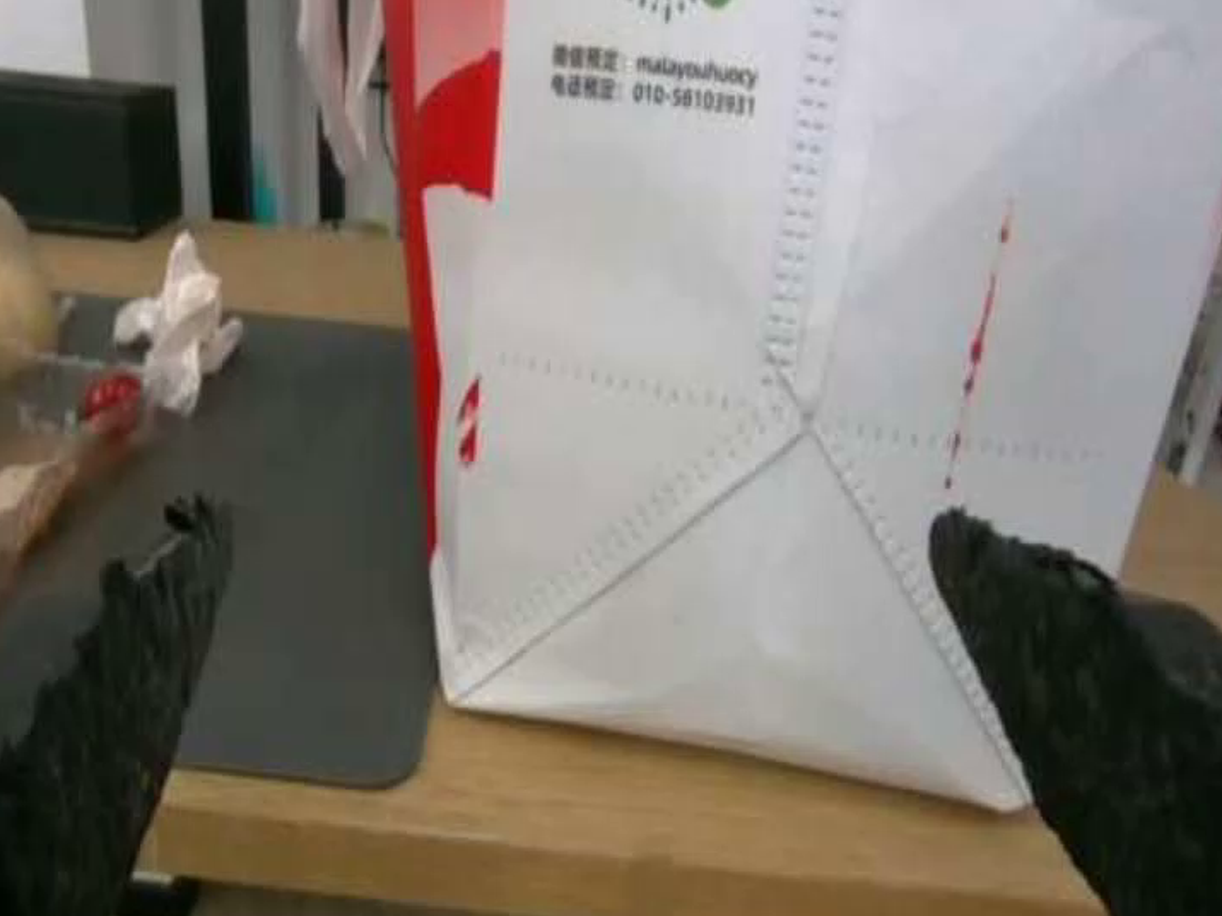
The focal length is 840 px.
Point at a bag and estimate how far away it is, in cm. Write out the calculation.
Pixel: (814, 219)
Opposite edges: (417, 361), (1178, 361)
Apparent span = 1178 − 417 = 761 px
True span ≈ 22.4 cm
Depth = focal length × true span ÷ apparent span = 840 × 22.4 ÷ 761 = 24.7 cm
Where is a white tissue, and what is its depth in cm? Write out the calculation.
Pixel: (187, 330)
Opposite edges: (146, 298), (225, 361)
Apparent span = √((225 − 146)² + (361 − 298)²) = 101 px
True span ≈ 5.9 cm
Depth = focal length × true span ÷ apparent span = 840 × 5.9 ÷ 101 = 49.1 cm
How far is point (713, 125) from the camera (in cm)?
22.9
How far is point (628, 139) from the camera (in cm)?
23.5
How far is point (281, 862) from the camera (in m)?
0.257
